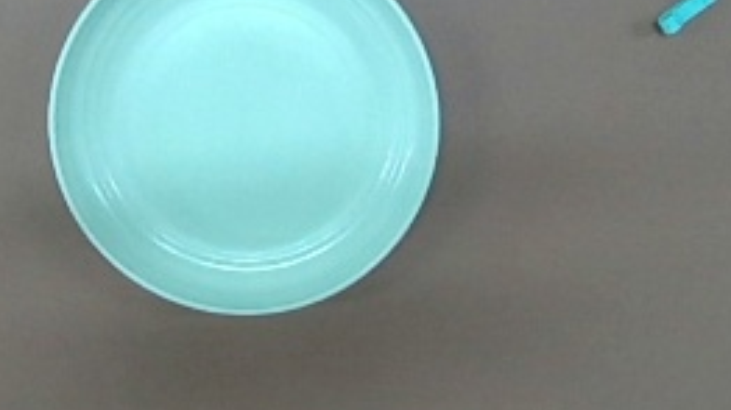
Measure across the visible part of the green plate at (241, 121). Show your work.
Physical size: about 19.6 cm
Edges: (48, 122), (436, 122)
Size in the image = 436 - 48 = 388 px
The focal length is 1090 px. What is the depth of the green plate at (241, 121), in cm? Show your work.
Distance = focal length * physical size / size in the image = 1090 * 19.6 / 388 = 55.1 cm
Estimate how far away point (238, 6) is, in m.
0.554
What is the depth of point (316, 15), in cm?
55.4
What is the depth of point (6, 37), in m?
0.563
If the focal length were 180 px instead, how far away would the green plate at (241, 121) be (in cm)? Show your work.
Distance = focal length * physical size / size in the image = 180 * 19.6 / 388 = 9.1 cm
